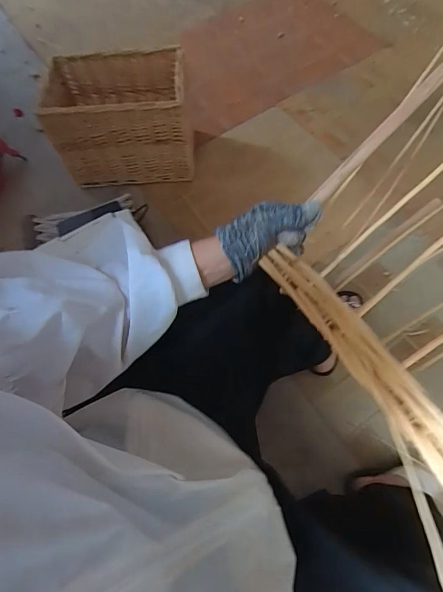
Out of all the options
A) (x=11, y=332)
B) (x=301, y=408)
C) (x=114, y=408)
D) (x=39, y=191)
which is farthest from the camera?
(x=39, y=191)

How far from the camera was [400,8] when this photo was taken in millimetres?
1899

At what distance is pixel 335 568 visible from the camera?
383 millimetres

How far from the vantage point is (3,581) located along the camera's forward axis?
192mm

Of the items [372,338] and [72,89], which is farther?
[72,89]

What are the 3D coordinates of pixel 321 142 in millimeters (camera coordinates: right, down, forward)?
(396, -607, 1399)

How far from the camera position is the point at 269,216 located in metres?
0.38

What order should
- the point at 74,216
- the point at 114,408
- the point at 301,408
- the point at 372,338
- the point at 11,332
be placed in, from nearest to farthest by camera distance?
the point at 11,332 < the point at 372,338 < the point at 114,408 < the point at 74,216 < the point at 301,408

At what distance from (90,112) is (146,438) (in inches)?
35.66

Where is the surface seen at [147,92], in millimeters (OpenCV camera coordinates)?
(-238, -652, 1131)

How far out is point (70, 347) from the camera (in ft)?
1.17

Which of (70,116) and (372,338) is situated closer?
(372,338)

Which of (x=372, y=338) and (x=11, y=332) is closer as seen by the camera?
(x=11, y=332)

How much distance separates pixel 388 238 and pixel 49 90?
45.26 inches

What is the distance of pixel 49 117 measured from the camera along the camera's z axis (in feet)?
3.22

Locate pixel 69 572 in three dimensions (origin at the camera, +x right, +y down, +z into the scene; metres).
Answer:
(-0.094, 0.170, 0.217)

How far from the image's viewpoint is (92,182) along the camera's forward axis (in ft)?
3.93

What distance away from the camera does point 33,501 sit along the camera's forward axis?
0.743 ft

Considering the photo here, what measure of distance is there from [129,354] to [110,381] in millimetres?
46

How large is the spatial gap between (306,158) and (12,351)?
137.4 centimetres

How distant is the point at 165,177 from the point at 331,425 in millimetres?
914

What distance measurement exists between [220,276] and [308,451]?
0.68 meters

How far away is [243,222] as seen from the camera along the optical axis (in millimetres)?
383
